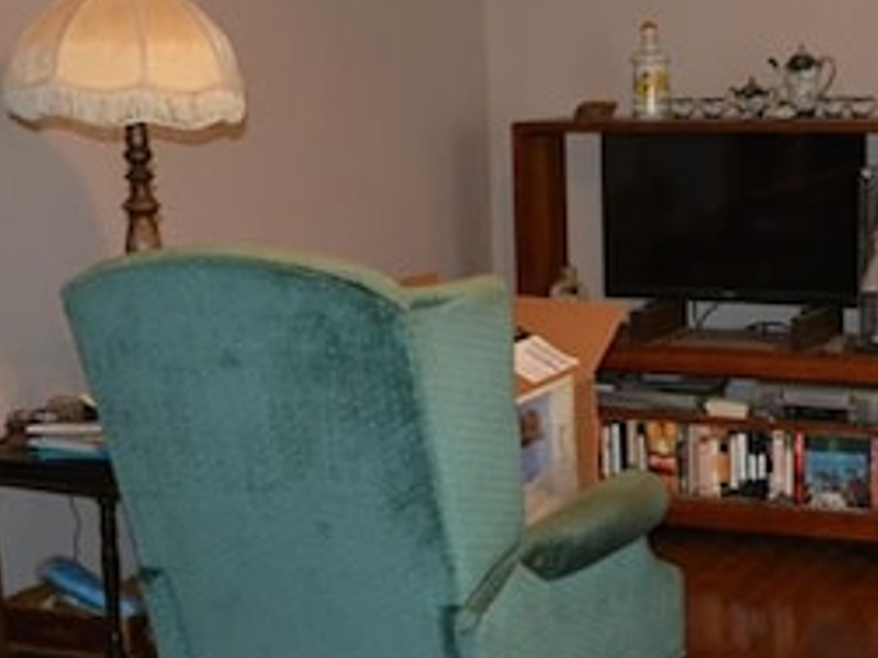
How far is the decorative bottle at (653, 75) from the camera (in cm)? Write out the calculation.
Opposite edges: (651, 19), (650, 119)
Actual size ≈ 28.3 cm
Apparent size = √((651 − 650)² + (119 − 19)²) = 100 px
Focal length ≈ 1850 px
Depth = focal length × actual size / apparent size = 1850 × 28.3 / 100 = 523.5 cm
